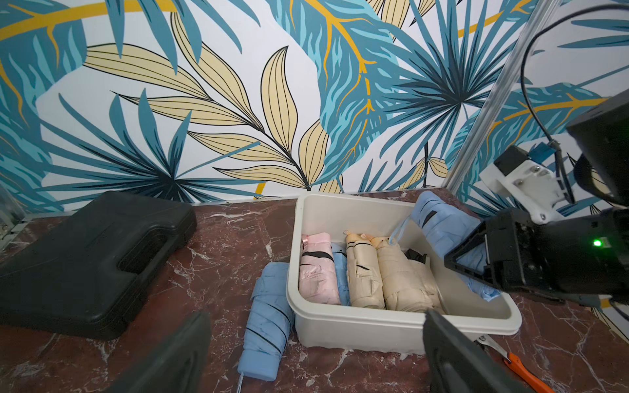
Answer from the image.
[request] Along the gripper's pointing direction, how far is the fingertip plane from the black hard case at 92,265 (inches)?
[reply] 7.4 in
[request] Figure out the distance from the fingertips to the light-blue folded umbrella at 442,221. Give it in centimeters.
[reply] 28.0 cm
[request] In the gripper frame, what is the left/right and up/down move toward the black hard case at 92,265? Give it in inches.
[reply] Left by 13.1 in, then down by 5.9 in
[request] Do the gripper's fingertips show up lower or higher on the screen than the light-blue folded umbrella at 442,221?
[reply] Lower
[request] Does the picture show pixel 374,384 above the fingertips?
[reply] No
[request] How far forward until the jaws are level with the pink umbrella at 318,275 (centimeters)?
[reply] 20.1 cm
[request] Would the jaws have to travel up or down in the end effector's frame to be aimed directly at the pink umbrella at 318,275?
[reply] Down
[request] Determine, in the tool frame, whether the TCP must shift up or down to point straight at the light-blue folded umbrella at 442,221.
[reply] Down
